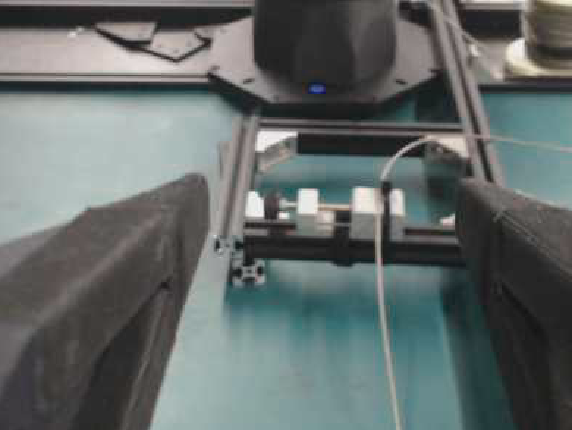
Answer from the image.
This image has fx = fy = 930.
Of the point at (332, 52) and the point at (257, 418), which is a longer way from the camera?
The point at (332, 52).
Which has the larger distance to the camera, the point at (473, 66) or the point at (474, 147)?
The point at (473, 66).
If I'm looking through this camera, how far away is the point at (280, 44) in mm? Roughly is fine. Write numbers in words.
Seven hundred forty-six millimetres.
